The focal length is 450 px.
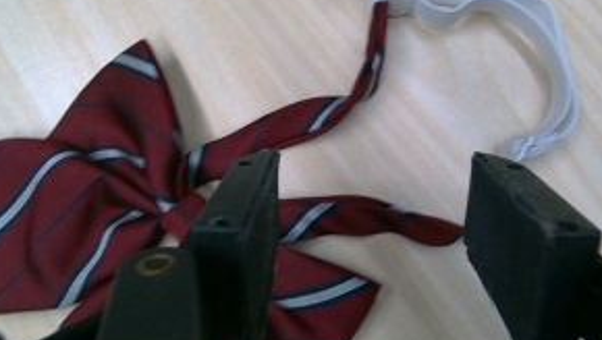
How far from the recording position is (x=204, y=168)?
159 millimetres

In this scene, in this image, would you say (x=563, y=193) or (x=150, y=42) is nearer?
(x=563, y=193)

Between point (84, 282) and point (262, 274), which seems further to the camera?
point (84, 282)

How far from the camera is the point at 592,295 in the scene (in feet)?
0.222

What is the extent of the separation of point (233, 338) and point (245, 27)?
0.125 m

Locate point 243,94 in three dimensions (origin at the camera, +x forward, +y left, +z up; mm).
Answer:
(168, 21, 28)

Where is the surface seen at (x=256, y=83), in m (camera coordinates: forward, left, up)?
(0.168, 0.016, 0.032)

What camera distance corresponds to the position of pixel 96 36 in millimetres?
177

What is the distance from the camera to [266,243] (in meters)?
0.088

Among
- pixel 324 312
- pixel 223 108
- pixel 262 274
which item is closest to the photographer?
pixel 262 274

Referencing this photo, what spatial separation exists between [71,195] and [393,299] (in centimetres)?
11.6

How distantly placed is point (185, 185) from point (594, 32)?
157mm

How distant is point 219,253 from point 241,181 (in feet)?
0.062

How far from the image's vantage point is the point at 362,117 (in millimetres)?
163

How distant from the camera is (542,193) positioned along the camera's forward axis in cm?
7.9

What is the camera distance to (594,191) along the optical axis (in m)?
0.151

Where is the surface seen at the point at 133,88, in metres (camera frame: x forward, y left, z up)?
(0.158, 0.057, 0.028)

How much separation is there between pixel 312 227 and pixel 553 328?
0.090 metres

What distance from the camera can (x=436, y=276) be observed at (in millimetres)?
154

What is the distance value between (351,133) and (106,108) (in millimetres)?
88

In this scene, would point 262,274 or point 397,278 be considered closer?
point 262,274

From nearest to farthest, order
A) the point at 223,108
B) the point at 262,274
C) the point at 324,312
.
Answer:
the point at 262,274 < the point at 324,312 < the point at 223,108

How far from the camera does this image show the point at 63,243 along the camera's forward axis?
15.9cm
